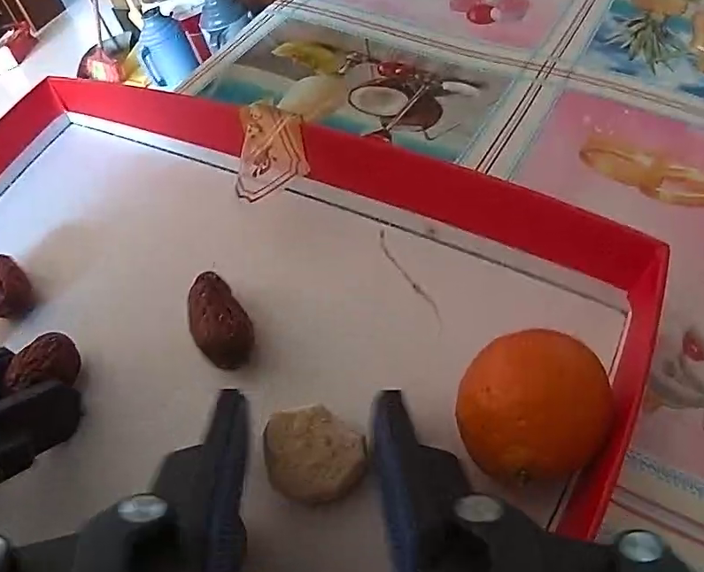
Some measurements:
> Of the two, the surface at (153, 431) and the orange near (534, 405), which one is farther back?
The surface at (153, 431).
> Let me know whether the surface at (184, 282) is farther from the camera than 410 millimetres. Yes or no?
No.
> From this vantage point, how far off is the surface at (108, 112)?
215 millimetres.
> For this photo, is the surface at (114, 395) or the surface at (512, 8) closer to the camera?
The surface at (114, 395).
> Which sits closer to the camera, the surface at (280, 144) or the surface at (598, 63), in this frame?
The surface at (280, 144).
> What's the as-the-crow-flies distance from the orange near (534, 405) to the surface at (512, 8)?
222 millimetres.
